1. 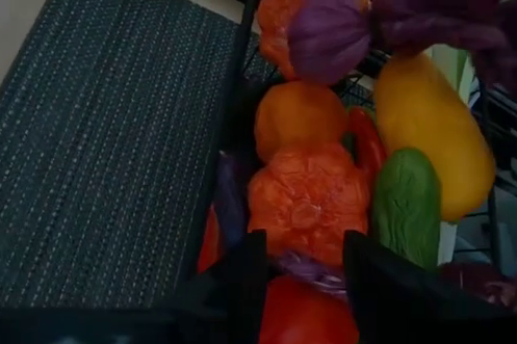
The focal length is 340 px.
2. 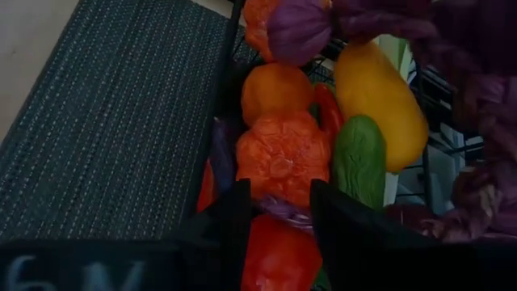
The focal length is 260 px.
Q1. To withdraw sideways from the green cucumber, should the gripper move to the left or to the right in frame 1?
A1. Left

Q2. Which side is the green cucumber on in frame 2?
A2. Right

